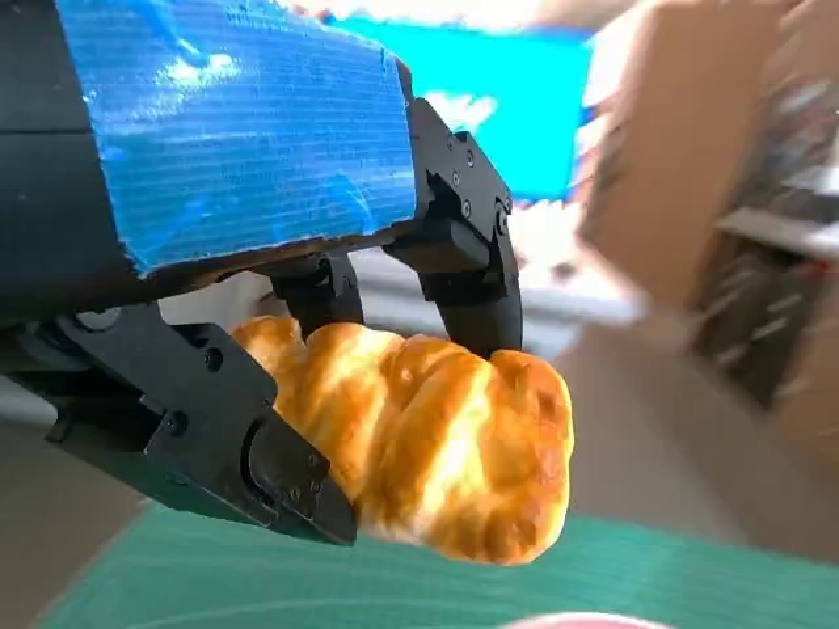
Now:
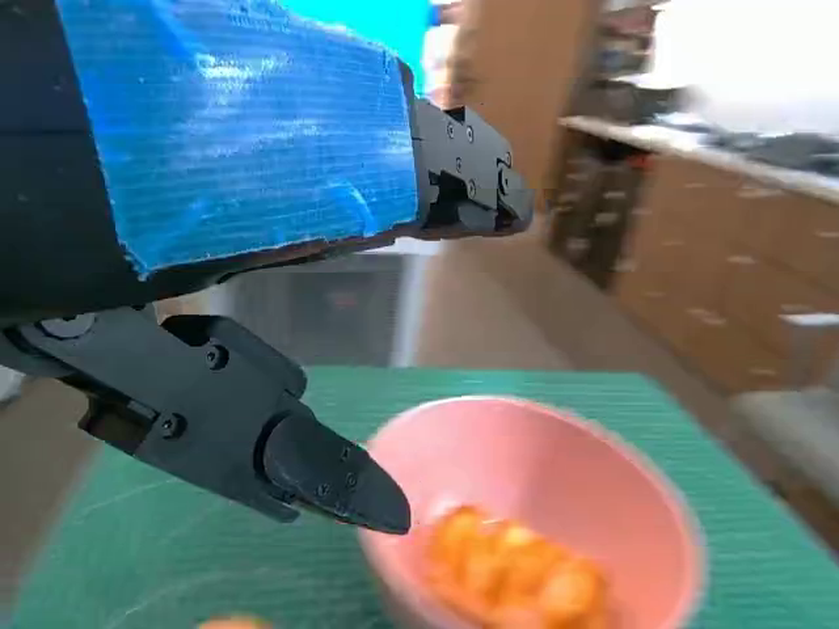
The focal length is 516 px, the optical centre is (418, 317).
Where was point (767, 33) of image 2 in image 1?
out of view
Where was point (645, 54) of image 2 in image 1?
[825, 159]
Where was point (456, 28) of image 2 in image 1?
[606, 126]
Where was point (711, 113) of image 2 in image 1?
out of view
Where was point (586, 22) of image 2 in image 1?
[753, 124]
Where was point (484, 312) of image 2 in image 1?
[608, 423]
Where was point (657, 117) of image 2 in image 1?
[833, 226]
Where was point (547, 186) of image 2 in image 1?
[693, 293]
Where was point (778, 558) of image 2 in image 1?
out of view
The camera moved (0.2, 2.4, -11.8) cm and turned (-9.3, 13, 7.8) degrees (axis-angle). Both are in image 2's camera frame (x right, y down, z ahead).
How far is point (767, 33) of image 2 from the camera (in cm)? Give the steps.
Same point in image 1: out of view, so can't triangulate
Depth by eye: about 208.7 cm
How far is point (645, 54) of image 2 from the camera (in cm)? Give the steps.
Same point in image 1: (825, 159)
Lens distortion: small
Without the rotation = (825, 159) rotated by (9.3, -13, -7.8) degrees = (654, 46)
Disparity in x = 654 - 645 = 9 px, too small to triangulate
Depth by eye: about 271.6 cm
